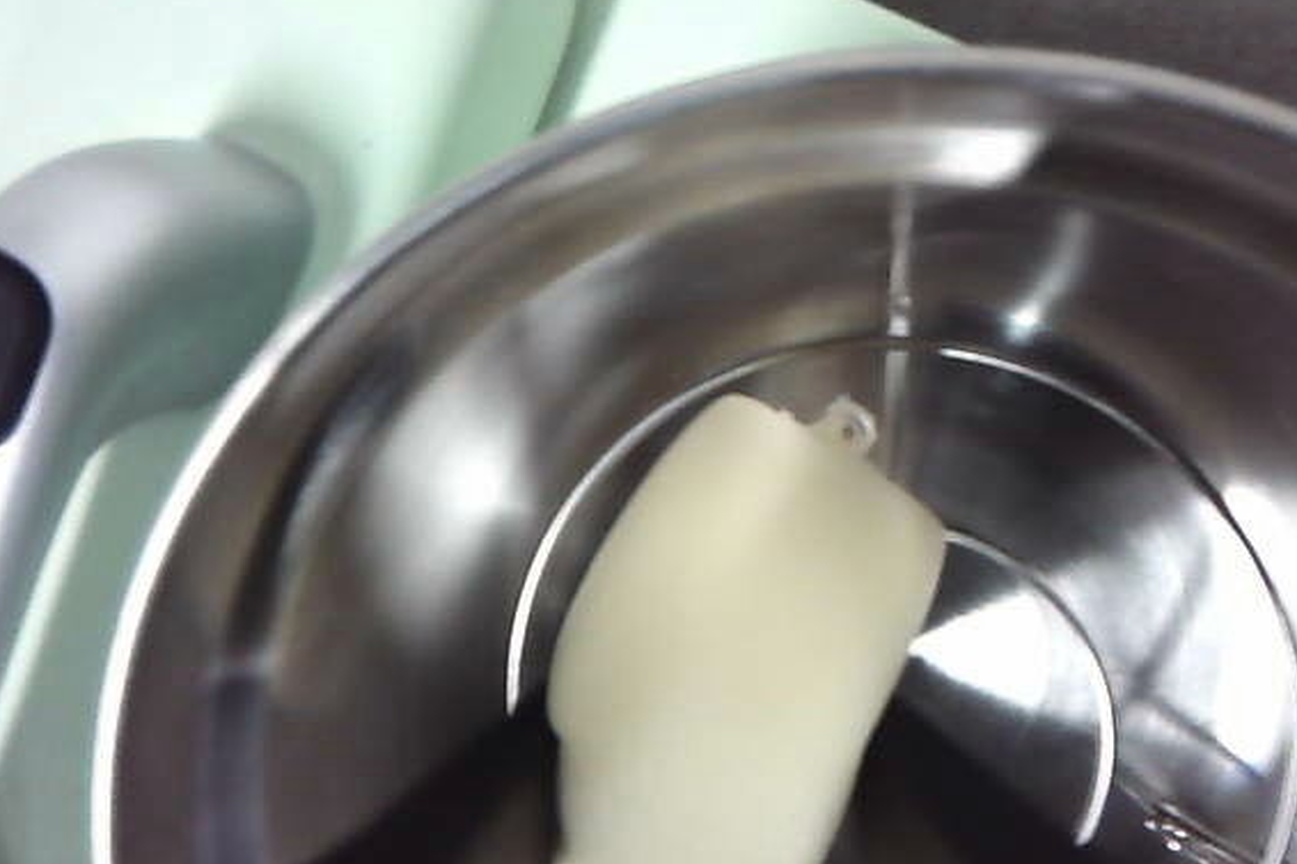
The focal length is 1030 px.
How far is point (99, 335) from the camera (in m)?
0.12
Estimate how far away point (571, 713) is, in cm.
10.5
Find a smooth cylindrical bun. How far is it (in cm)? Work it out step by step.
Location: (745, 649)
Edge pixels: (571, 601), (873, 726)
Size in the image = √((873 - 571)² + (726 - 601)²) = 327 px
Physical size ≈ 3.3 cm
Distance from the camera = focal length × physical size / size in the image = 1030 × 3.3 / 327 = 10.4 cm
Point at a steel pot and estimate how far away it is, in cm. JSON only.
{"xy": [299, 603], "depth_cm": 11.4}
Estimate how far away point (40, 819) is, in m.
0.16
